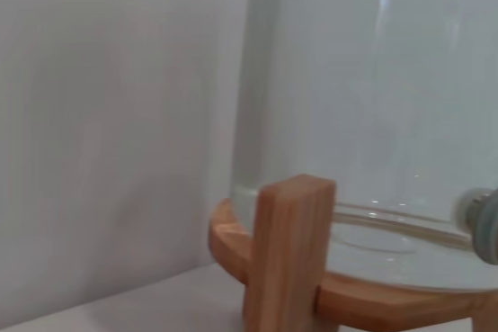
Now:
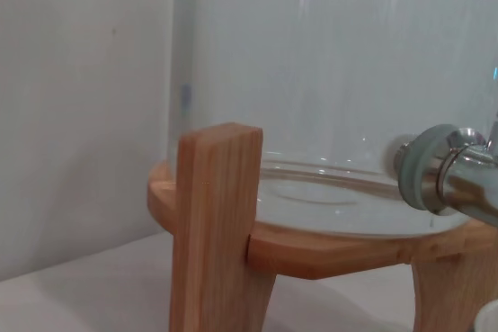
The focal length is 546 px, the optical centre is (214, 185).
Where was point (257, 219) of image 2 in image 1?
[326, 269]
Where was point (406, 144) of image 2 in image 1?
[478, 198]
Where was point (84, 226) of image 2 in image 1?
[134, 258]
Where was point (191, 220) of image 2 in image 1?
[268, 272]
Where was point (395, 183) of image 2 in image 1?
[465, 236]
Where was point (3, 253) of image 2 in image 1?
[57, 283]
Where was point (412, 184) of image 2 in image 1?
[487, 240]
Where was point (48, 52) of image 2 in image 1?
[108, 91]
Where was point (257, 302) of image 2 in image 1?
out of view
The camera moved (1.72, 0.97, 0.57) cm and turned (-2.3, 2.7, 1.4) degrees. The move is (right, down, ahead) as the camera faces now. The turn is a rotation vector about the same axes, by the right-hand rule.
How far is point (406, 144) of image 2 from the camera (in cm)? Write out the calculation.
In image 1: (478, 198)
Lens distortion: small
Without the rotation = (478, 198) rotated by (2.3, -2.7, -1.4) degrees = (447, 170)
Parallax in x = 447 - 406 = 41 px
Pixels from centre = 447 - 214 = 233 px
Depth = (focal length * move right - pixels from centre * move ahead) / parallax = (546 * 1.72 - 233 * 0.57) / 41 = (939.12 - 132.81) / 41 = 806.31 / 41 = 19.7 cm
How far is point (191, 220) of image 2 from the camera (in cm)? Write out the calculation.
In image 1: (268, 272)
Lens distortion: small
Without the rotation = (268, 272) rotated by (2.3, -2.7, -1.4) degrees = (244, 248)
Parallax in x = 244 - 191 = 53 px
Pixels from centre = 244 - 214 = 30 px
Depth = (focal length * move right - pixels from centre * move ahead) / parallax = (546 * 1.72 - 30 * 0.57) / 53 = (939.12 - 17.1) / 53 = 922.02 / 53 = 17.4 cm
